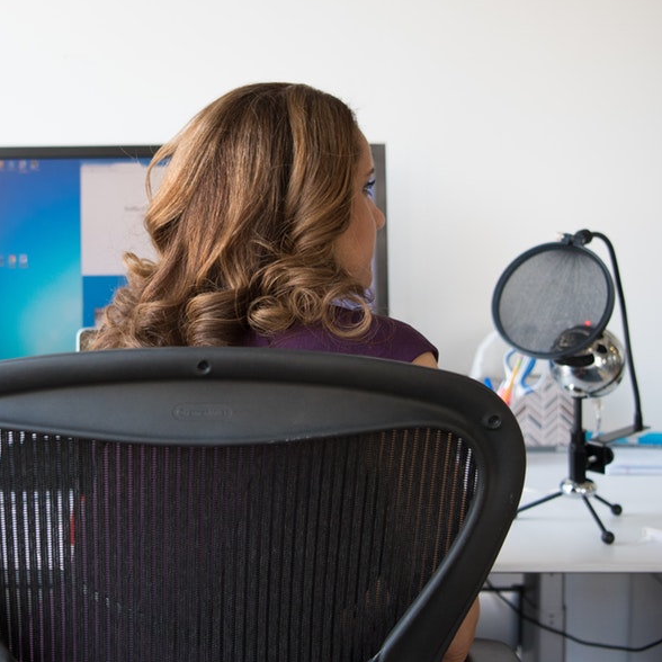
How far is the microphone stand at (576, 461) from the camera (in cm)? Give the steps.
Edges: (575, 395), (536, 507)
Actual size ≈ 18.8 cm
Apparent size = √((575 - 536)² + (507 - 395)²) = 119 px
Focal length ≈ 850 px
Distance = focal length · actual size / apparent size = 850 · 18.8 / 119 = 134.3 cm
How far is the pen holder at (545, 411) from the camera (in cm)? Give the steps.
Edges: (547, 372), (547, 450)
Actual size ≈ 14.7 cm
Apparent size = 450 - 372 = 78 px
Distance = focal length · actual size / apparent size = 850 · 14.7 / 78 = 160.2 cm
